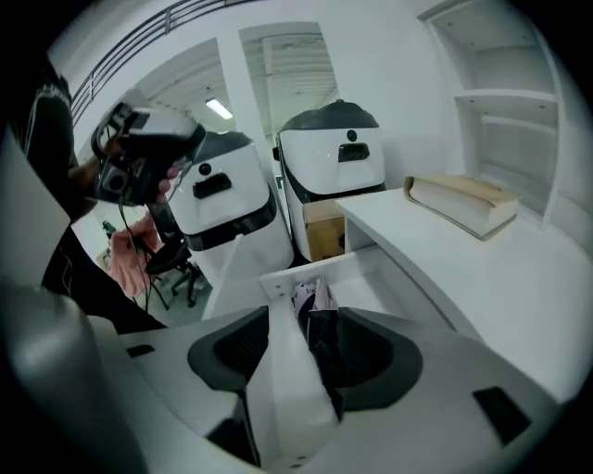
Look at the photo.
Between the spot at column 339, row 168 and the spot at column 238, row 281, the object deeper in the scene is the spot at column 339, row 168.
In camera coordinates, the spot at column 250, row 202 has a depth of 24.7 inches.
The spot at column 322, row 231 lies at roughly 17.4 inches from the camera.
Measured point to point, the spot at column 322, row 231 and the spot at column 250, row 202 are 15.1 inches apart.
